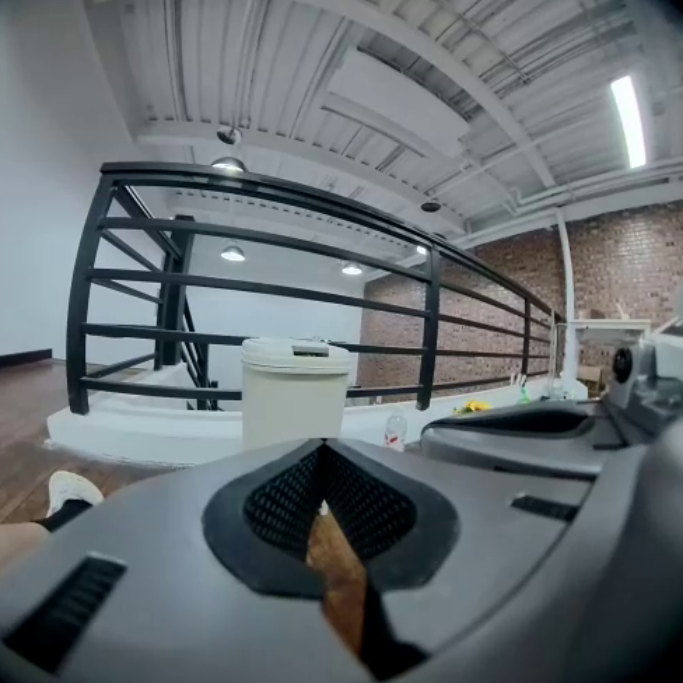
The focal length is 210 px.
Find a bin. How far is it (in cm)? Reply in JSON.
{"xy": [294, 395], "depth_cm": 35.3}
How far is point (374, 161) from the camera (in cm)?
237.9
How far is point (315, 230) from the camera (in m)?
4.243
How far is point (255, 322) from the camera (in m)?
4.235
